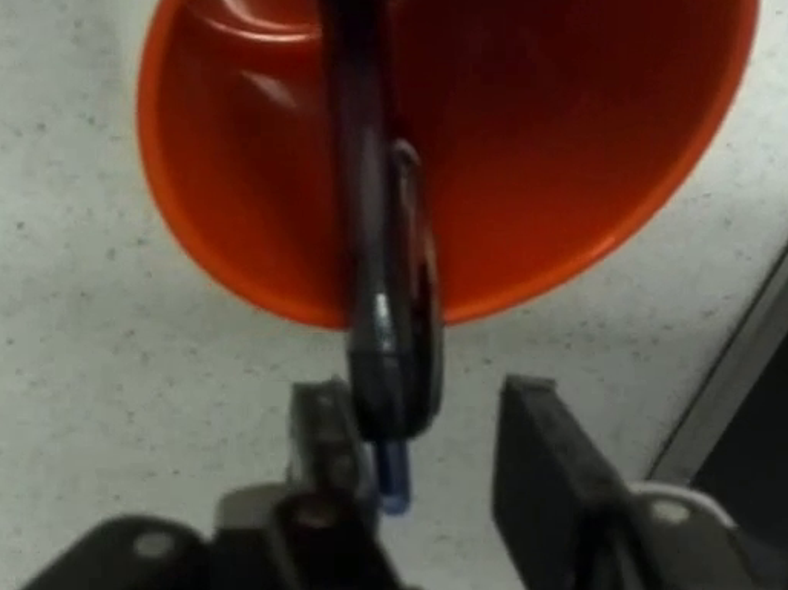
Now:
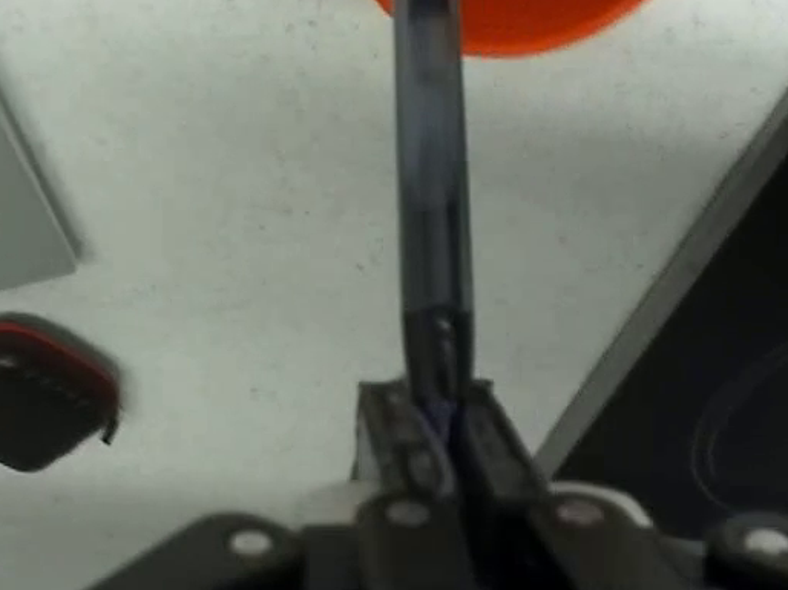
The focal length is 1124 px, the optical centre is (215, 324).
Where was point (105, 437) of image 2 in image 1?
out of view
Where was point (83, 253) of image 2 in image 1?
out of view
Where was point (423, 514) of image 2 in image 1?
on the gripper
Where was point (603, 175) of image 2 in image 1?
[558, 378]
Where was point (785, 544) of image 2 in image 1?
on the gripper
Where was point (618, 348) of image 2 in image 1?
hidden
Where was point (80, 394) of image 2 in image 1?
out of view
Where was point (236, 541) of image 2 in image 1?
on the gripper
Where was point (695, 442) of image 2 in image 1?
out of view
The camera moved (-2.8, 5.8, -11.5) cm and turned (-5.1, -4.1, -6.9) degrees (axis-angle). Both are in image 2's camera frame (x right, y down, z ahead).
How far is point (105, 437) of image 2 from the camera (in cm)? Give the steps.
In image 1: out of view, so can't triangulate
Estimated depth ≈ 53.7 cm
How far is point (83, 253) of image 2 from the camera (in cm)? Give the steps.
In image 1: out of view, so can't triangulate
Estimated depth ≈ 46.2 cm
